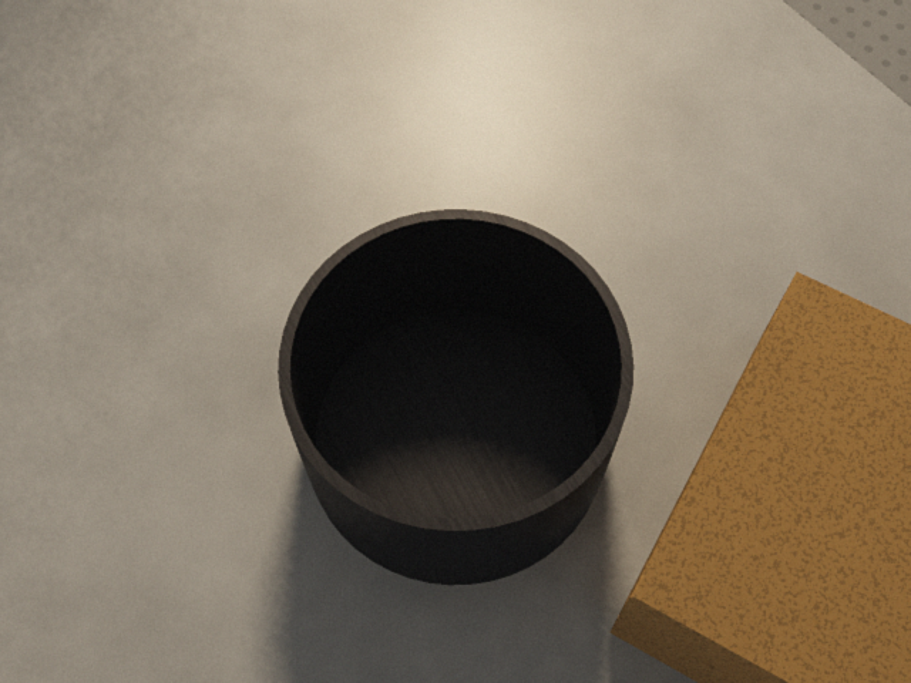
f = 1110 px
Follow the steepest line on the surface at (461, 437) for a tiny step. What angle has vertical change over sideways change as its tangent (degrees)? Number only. 0
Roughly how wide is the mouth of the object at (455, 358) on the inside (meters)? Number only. 0.121
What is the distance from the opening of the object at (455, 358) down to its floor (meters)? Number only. 0.075
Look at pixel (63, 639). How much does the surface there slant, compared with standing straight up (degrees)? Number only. 90
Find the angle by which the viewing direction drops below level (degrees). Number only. 63
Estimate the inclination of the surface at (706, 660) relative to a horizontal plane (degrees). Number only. 90
